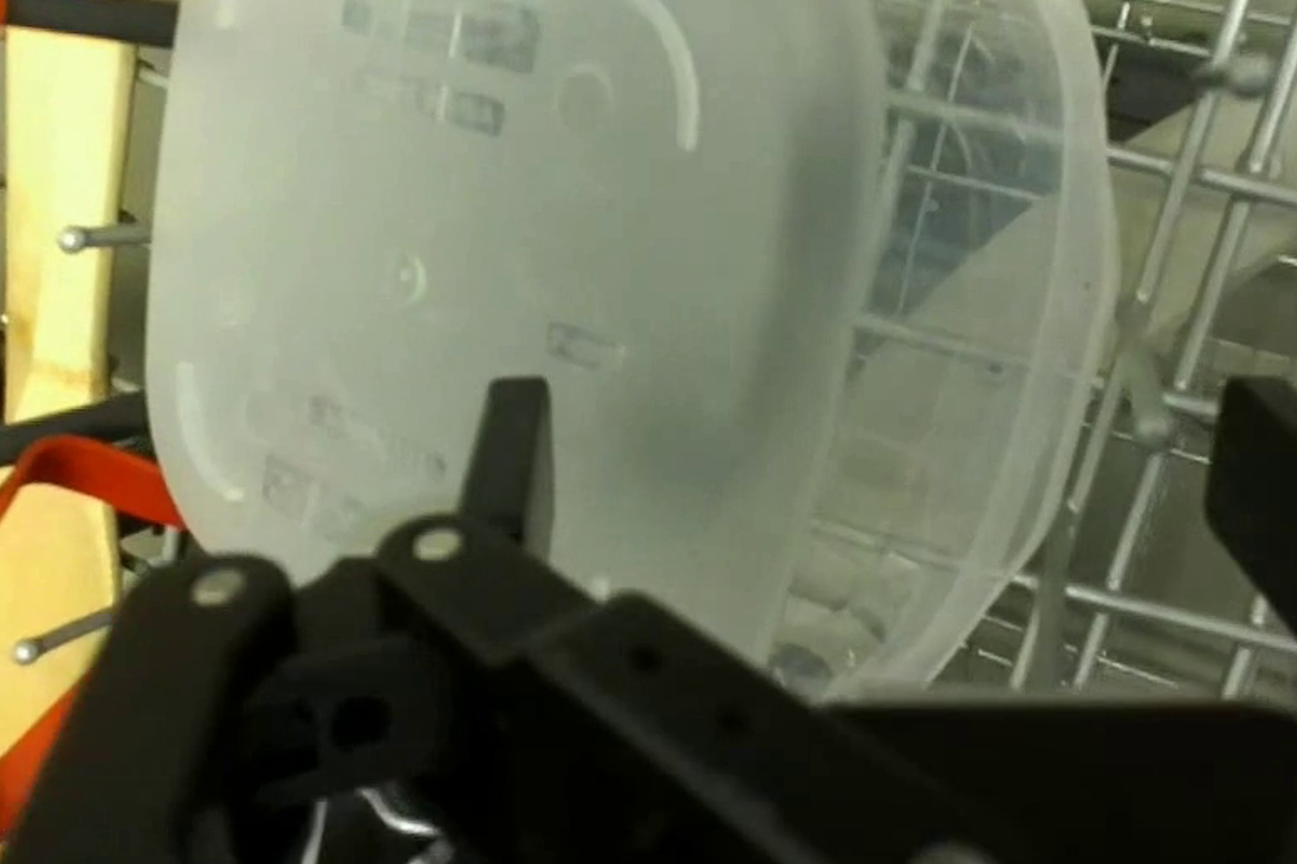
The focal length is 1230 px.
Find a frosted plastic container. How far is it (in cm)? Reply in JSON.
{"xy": [556, 31], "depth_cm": 17.2}
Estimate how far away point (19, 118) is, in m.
0.324
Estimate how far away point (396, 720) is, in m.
0.115
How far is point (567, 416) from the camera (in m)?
0.178
